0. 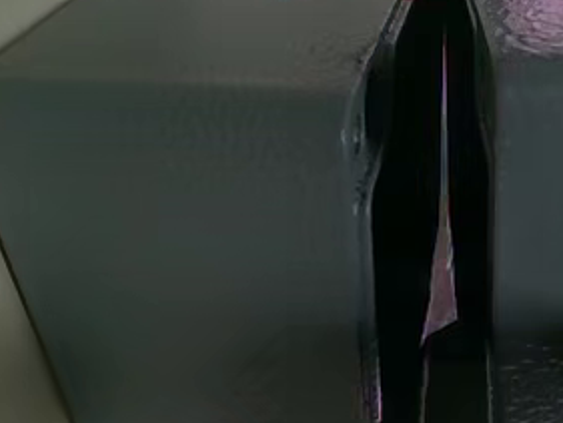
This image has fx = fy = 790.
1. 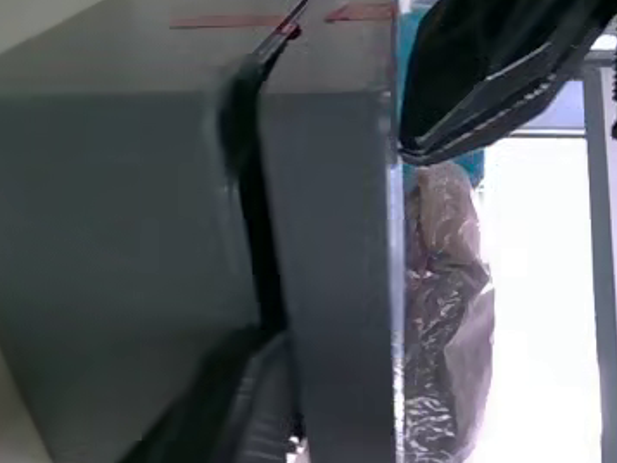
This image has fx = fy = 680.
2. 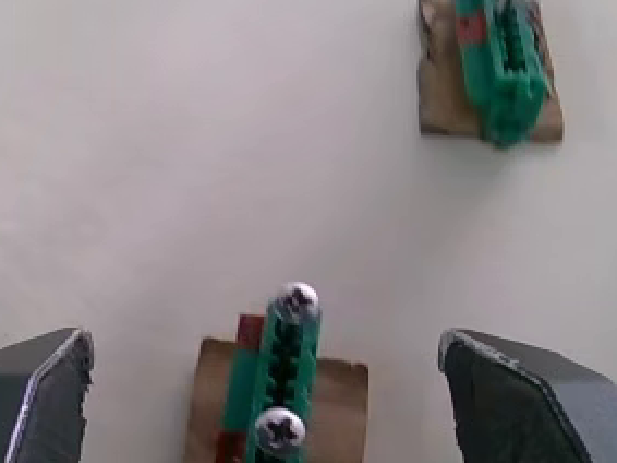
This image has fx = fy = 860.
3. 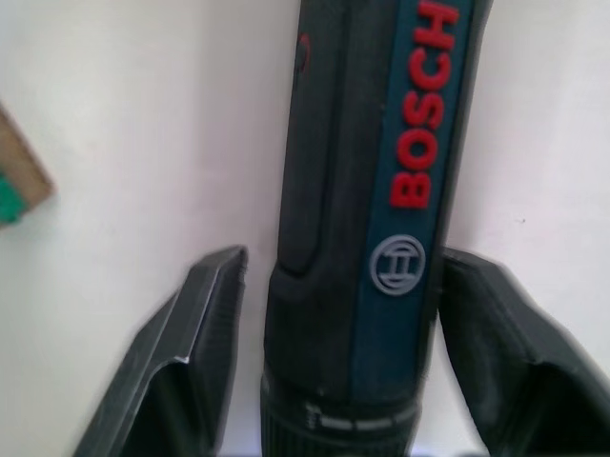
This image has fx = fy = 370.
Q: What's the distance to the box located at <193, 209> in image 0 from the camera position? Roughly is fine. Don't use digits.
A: Eighty-one millimetres
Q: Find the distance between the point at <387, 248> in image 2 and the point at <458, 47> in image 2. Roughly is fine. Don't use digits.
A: Forty-seven millimetres
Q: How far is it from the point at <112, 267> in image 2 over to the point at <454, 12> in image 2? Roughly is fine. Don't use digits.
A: Eighty-six millimetres
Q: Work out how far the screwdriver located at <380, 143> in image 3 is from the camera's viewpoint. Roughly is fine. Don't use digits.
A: Sixty-six millimetres
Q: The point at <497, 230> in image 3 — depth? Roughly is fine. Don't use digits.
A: One hundred three millimetres
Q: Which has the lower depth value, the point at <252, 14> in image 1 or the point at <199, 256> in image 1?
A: The point at <199, 256> in image 1
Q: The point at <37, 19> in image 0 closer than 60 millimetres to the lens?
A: No
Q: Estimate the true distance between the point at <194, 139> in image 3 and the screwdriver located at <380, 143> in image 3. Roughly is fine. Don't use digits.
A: Fifty millimetres
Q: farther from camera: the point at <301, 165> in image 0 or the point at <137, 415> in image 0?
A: The point at <137, 415> in image 0
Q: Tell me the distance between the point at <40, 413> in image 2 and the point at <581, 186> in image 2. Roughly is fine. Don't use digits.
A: One hundred ten millimetres
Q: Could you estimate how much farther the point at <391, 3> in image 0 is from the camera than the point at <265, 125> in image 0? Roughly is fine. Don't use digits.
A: Twenty-four millimetres
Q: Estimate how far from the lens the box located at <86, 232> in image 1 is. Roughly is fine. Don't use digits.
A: Eighty-eight millimetres
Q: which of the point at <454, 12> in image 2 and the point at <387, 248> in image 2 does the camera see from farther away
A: The point at <454, 12> in image 2
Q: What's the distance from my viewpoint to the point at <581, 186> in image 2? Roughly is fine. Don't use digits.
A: One hundred fifty-five millimetres
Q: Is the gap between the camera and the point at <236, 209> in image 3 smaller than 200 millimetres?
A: Yes
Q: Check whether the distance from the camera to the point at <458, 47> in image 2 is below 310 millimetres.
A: Yes
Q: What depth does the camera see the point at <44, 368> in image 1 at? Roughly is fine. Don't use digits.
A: One hundred two millimetres
